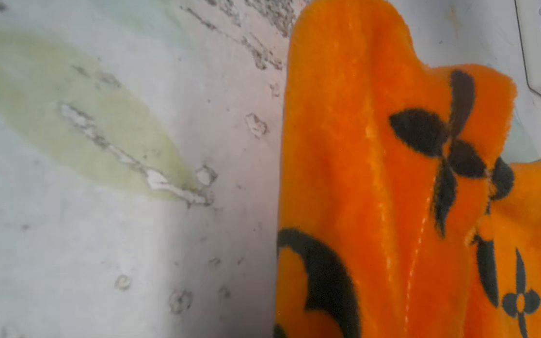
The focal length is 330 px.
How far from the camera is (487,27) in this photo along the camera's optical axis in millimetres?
251

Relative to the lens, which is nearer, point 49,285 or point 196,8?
point 49,285

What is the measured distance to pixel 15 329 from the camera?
77 millimetres

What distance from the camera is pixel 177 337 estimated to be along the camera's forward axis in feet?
0.296

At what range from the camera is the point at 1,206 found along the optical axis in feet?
0.269

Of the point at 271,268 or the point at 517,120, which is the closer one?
the point at 271,268

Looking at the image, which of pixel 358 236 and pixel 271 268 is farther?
pixel 271 268

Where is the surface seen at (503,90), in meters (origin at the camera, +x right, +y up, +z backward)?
(0.085, 0.027, -0.109)

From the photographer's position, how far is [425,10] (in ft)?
0.655

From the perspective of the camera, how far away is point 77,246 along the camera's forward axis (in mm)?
86

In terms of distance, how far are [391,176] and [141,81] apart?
7.5 cm

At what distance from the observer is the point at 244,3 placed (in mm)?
128

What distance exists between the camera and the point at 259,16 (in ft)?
0.429

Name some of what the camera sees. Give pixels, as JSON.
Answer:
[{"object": "folded band", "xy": [361, 260]}]

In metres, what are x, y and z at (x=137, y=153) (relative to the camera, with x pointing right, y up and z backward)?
(-0.035, 0.003, -0.098)

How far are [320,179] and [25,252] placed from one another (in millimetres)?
69

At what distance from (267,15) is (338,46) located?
0.047m
